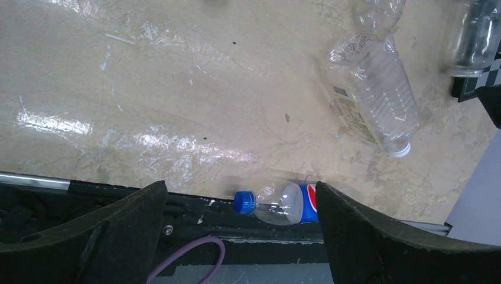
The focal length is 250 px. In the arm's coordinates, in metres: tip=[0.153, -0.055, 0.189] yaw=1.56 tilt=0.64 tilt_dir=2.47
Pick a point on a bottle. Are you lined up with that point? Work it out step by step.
Bottle: pixel (280, 202)
Spot straight below the gripper: (182, 116)
Error right in the image ≈ 0.121 m
Error up in the image ≈ -0.129 m
Image right, in the arm's axes = (cos(yaw), sin(yaw)) = (cos(1.56), sin(1.56)) = (0.011, 1.000)
Image up, in the arm's axes = (-sin(yaw), cos(yaw)) = (-1.000, 0.011)
Move = error right × image right + error up × image up = 0.121 × (0.011, 1.000) + (-0.129) × (-1.000, 0.011) = (0.130, 0.120) m
New position = tip + move = (0.153, -0.055) + (0.130, 0.120) = (0.283, 0.065) m
Length of the move = √(0.130² + 0.120²) = 0.177 m
Lined up (within 0.02 m)? 0.177 ≥ 0.02, so no
